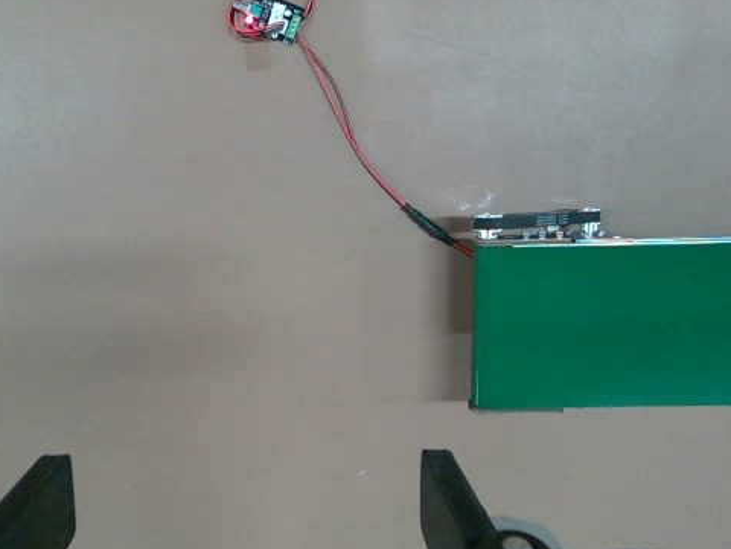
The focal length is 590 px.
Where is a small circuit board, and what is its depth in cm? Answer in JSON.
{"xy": [271, 14], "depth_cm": 53.9}
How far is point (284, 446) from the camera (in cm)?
61.9
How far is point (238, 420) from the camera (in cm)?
61.7
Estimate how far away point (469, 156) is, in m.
0.564
